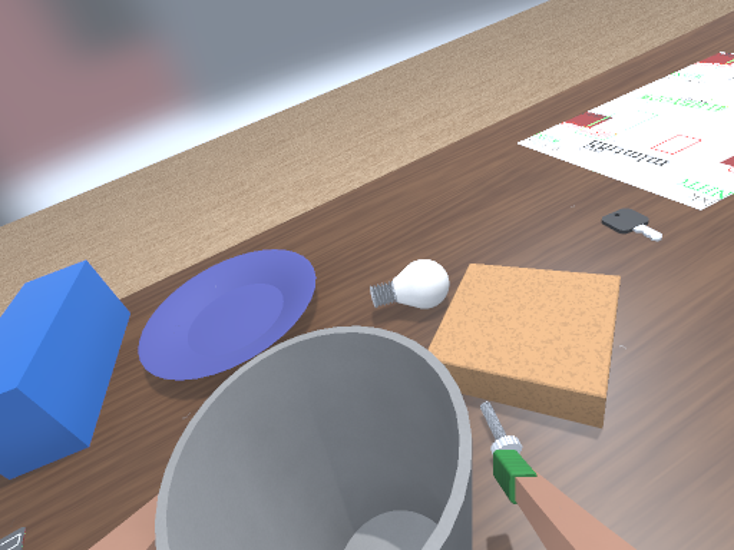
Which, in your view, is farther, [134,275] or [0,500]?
[134,275]

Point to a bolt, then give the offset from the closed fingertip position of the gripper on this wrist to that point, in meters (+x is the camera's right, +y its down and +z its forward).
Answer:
(499, 431), offset (0.068, 0.006, 0.050)

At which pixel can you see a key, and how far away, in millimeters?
(630,224), 314 millimeters

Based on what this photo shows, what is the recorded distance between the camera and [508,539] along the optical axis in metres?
0.182

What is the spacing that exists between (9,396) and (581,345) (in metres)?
0.328

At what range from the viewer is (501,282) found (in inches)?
10.57

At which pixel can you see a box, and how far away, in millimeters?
(532,340), 227 millimeters

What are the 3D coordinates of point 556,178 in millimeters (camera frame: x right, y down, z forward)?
(178, -91, 398)

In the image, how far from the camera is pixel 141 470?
0.864 feet

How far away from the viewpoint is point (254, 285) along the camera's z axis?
1.268 ft

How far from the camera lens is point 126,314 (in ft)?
1.340

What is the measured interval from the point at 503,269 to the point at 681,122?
29.7 cm

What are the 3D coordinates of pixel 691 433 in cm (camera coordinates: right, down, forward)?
(14.9, 7.3, 19.5)

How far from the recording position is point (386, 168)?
253.3cm

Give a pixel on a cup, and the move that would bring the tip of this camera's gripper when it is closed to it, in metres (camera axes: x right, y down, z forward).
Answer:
(324, 453), offset (-0.015, 0.001, 0.013)

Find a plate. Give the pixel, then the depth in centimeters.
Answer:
[227, 314], 36.3 centimeters

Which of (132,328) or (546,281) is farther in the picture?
(132,328)

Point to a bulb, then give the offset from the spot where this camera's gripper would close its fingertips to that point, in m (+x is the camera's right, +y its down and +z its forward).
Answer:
(415, 285), offset (0.035, -0.065, 0.126)

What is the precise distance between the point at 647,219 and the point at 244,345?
12.41 inches

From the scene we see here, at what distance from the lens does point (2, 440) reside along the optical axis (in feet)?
0.883

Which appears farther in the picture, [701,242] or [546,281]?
[701,242]

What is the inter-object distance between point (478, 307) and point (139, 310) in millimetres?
331

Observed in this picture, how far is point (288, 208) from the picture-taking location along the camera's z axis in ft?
8.081
